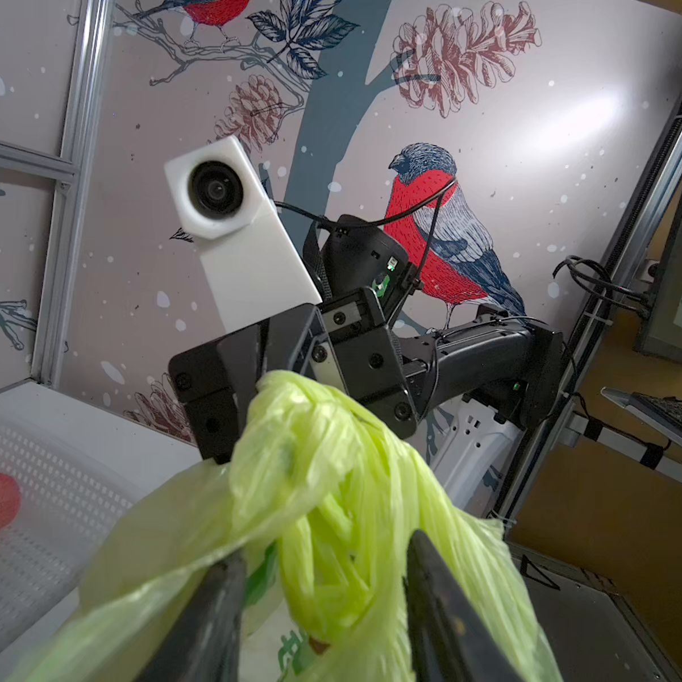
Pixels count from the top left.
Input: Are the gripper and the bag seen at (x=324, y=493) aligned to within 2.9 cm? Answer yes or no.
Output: Yes.
